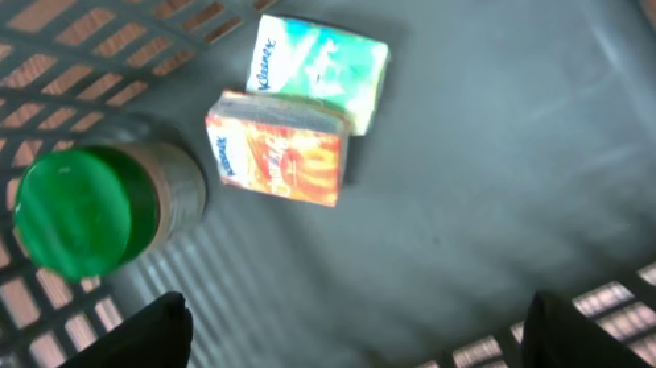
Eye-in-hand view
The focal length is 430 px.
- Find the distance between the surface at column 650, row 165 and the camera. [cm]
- Looks like 23.5 centimeters.
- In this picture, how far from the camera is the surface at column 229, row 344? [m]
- It's about 0.299 meters away.
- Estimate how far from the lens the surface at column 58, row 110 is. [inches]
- It's 9.4 inches away.
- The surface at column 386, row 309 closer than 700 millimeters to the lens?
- yes
